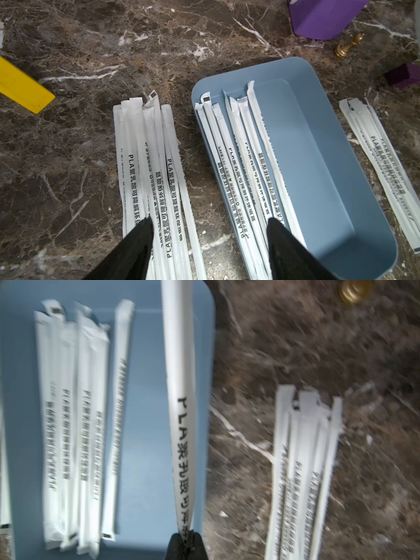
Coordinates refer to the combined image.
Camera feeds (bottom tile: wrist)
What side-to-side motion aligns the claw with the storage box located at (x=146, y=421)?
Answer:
left: 0.041 m
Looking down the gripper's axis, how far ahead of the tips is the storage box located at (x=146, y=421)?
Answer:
0.122 m
